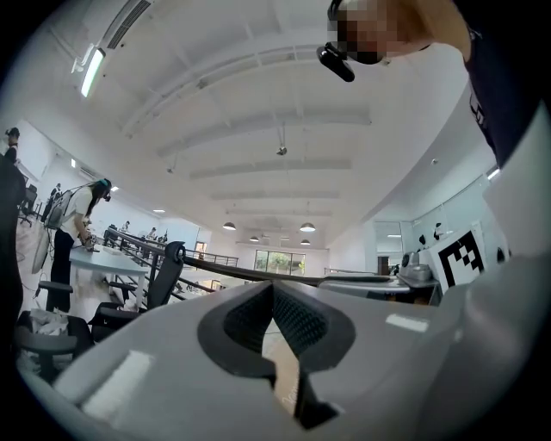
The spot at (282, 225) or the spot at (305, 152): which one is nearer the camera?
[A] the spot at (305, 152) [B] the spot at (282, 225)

A

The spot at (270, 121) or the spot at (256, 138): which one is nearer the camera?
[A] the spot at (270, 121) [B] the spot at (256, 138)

A

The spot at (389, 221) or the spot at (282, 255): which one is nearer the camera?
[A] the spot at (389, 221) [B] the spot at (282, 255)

A

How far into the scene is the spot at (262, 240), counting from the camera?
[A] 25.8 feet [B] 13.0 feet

A

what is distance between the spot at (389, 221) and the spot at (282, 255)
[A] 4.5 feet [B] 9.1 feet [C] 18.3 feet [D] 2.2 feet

C

